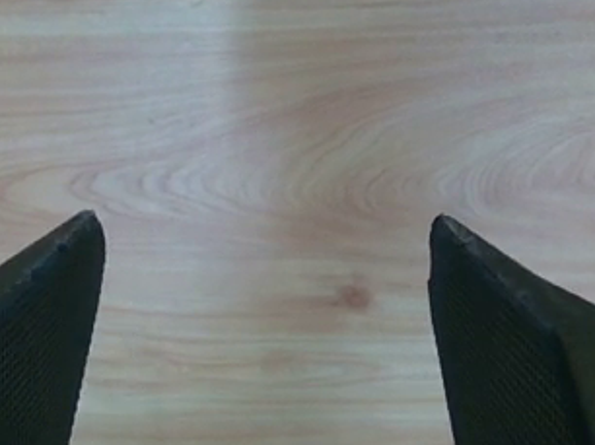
**Question:** What distance is the surface at (244, 360) from the camera at?
**Answer:** around 35.5 centimeters

**Question:** What distance is the surface at (39, 261) from the camera at?
**Answer:** around 11.5 centimeters

**Question:** What distance is the surface at (146, 146) from the camera at?
**Answer:** around 32.3 centimeters

**Question:** What distance is the surface at (100, 261) from the camera at?
**Answer:** around 14.4 centimeters

**Question:** What distance is the surface at (368, 171) from the camera at?
**Answer:** around 32.7 centimeters

